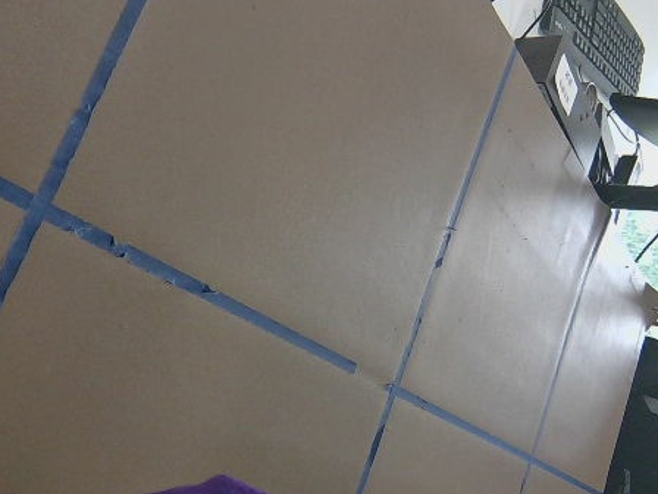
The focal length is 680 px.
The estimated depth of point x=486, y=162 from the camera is 74.4 cm.
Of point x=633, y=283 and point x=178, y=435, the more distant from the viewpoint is point x=633, y=283.
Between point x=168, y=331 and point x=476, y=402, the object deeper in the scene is point x=476, y=402.
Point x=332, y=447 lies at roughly 59.3 cm from the camera.
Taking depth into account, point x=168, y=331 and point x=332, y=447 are 22.0 cm apart.
